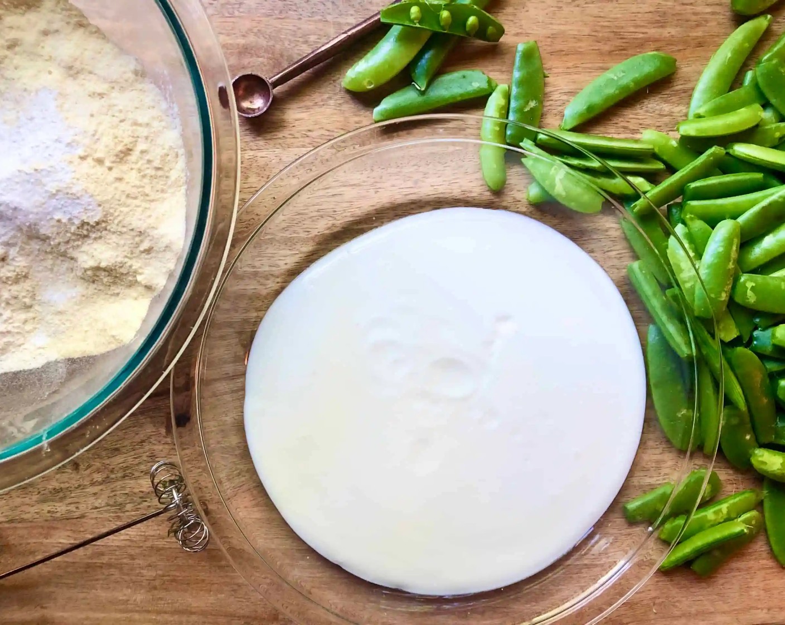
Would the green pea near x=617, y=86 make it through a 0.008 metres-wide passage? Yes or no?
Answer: no
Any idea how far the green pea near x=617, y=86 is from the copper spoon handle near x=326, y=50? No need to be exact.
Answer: 0.17 metres
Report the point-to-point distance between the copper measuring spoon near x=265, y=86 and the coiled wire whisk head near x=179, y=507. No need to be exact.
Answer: 0.24 metres
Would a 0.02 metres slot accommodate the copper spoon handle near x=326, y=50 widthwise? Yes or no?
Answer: yes
